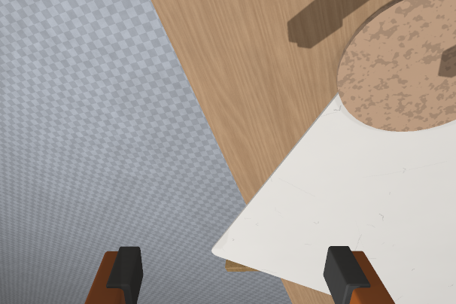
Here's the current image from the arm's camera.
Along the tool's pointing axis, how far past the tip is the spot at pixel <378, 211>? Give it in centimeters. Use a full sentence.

The along-axis distance from the fingertips to the spot at pixel <378, 211> works out to 11.6cm.

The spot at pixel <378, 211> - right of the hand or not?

Yes.

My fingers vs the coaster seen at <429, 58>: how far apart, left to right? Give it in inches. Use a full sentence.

The off-center distance of the coaster seen at <429, 58> from the gripper centerline is 4.1in right.

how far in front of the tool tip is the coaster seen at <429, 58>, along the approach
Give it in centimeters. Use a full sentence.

Measured along the approach axis, the fingertips are short of the coaster seen at <429, 58> by 7.3cm.

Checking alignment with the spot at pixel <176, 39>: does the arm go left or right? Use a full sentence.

In this image, the spot at pixel <176, 39> sits on the gripper's left.

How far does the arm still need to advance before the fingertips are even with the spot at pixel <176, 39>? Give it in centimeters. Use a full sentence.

The forward distance from the fingertips along the gripper's pointing direction to the spot at pixel <176, 39> is 10.1cm.

